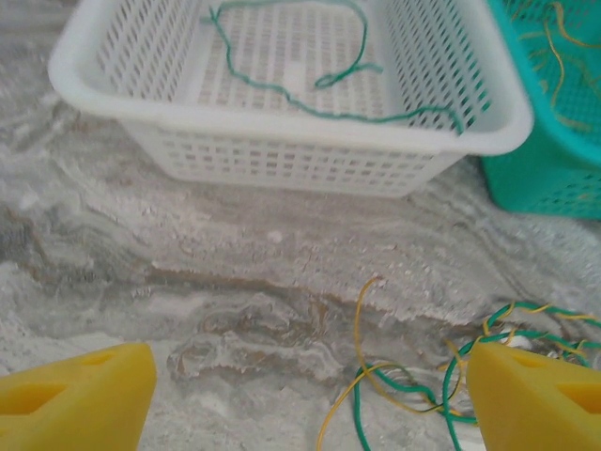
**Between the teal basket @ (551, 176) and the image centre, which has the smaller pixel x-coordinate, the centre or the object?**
The centre

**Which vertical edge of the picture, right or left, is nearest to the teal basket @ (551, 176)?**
Right

